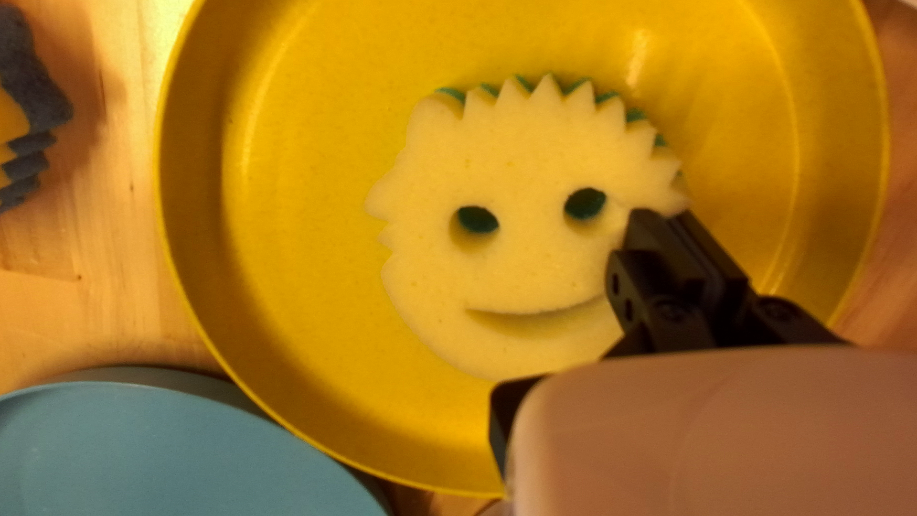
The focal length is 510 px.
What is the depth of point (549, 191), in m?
0.15
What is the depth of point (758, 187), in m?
0.19
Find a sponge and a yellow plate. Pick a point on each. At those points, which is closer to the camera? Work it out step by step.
Sponge: at (526, 258), depth ≈ 15.9 cm
Yellow plate: at (286, 238), depth ≈ 20.5 cm
Comparison: 15.9 < 20.5
Closer: sponge
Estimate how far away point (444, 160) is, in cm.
15.2
